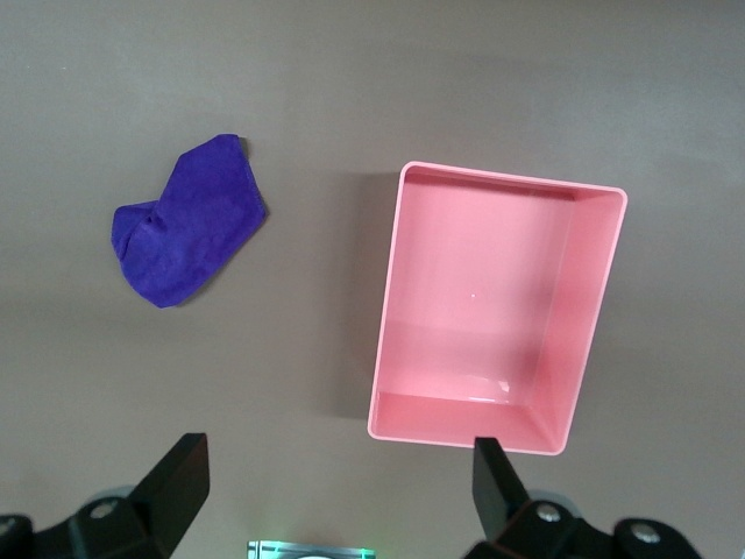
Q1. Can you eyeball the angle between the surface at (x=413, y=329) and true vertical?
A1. 89 degrees

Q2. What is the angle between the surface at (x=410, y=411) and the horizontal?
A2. 86 degrees

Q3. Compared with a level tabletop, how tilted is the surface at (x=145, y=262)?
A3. 9 degrees

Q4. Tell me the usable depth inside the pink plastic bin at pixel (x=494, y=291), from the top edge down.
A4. 9 cm

